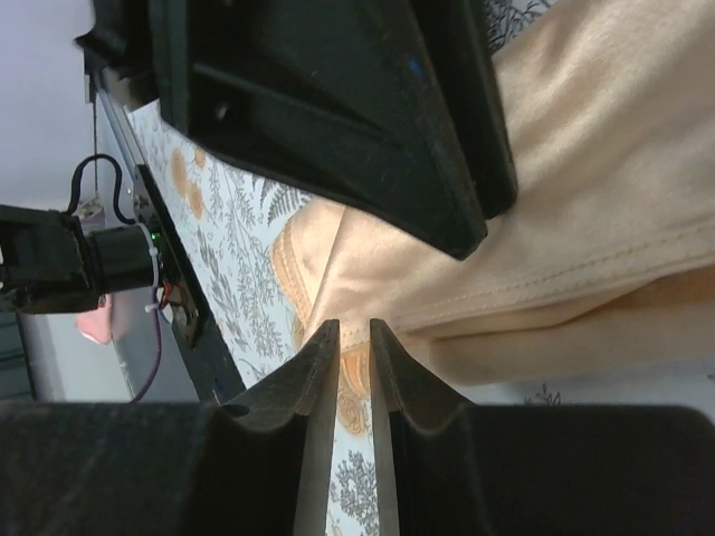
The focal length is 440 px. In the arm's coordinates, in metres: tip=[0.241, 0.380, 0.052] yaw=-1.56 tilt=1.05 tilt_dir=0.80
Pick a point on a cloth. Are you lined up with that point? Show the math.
Cloth: at (607, 80)
Spot straight below the gripper: (394, 318)
Gap right in the image ≈ 0.065 m
Gap up in the image ≈ 0.072 m
Image right, in the arm's axes = (cos(yaw), sin(yaw)) = (cos(-1.56), sin(-1.56)) = (0.011, -1.000)
Image up, in the arm's axes = (-sin(yaw), cos(yaw)) = (1.000, 0.011)
Move = gap right · image right + gap up · image up = 0.065 · (0.011, -1.000) + 0.072 · (1.000, 0.011) = (0.073, -0.064) m
Goal = tip + move = (0.241, 0.380) + (0.073, -0.064) = (0.314, 0.316) m
Distance to move = √(0.073² + (-0.064)²) = 0.097 m
Lined up (within 0.02 m)? 0.097 ≥ 0.02, so no
